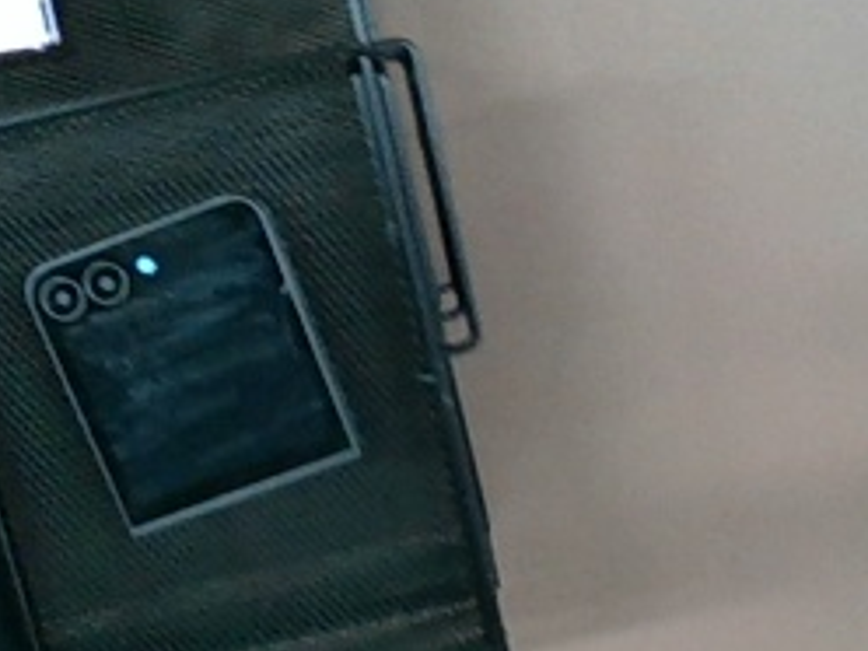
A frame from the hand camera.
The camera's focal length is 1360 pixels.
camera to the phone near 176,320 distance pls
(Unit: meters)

0.482 m.

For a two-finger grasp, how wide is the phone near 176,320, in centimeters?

9.0 cm.

